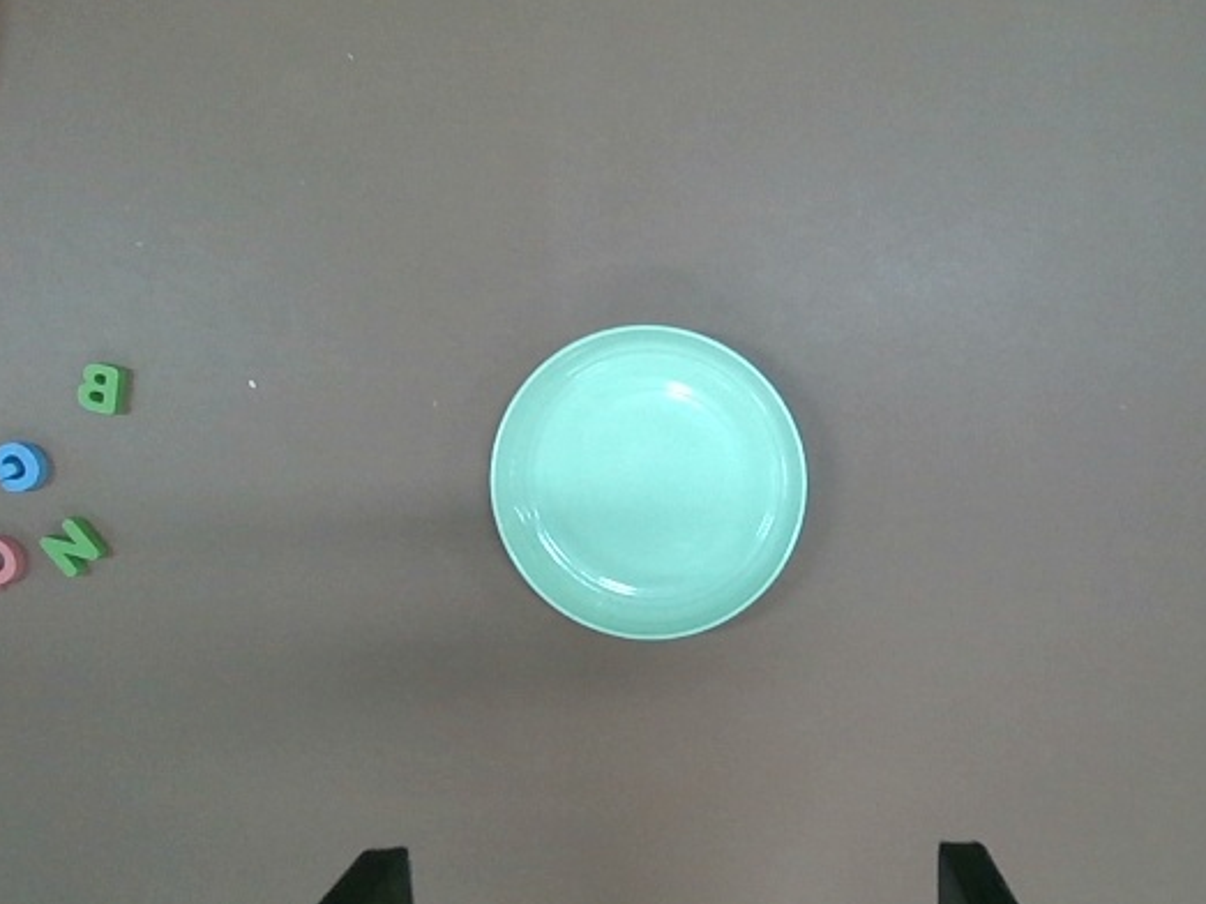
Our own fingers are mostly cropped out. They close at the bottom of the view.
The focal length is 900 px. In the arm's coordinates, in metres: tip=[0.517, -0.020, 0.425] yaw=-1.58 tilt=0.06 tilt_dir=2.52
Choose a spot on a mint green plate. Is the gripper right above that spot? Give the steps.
Mint green plate: at (646, 480)
Spot straight below the gripper: (733, 520)
Gap right in the image: about -0.055 m
Gap up in the image: about 0.027 m
Image right, in the arm's axes = (cos(yaw), sin(yaw)) = (cos(-1.58), sin(-1.58)) = (-0.009, -1.000)
Image up, in the arm's axes = (-sin(yaw), cos(yaw)) = (1.000, -0.009)
Move = gap right * image right + gap up * image up = -0.055 * (-0.009, -1.000) + 0.027 * (1.000, -0.009) = (0.027, 0.055) m
Target = tip + move = (0.517, -0.020) + (0.027, 0.055) = (0.544, 0.035) m
Distance to move = sqrt(0.027^2 + 0.055^2) = 0.061 m
Lined up (within 0.02 m)? 0.061 >= 0.02, so no
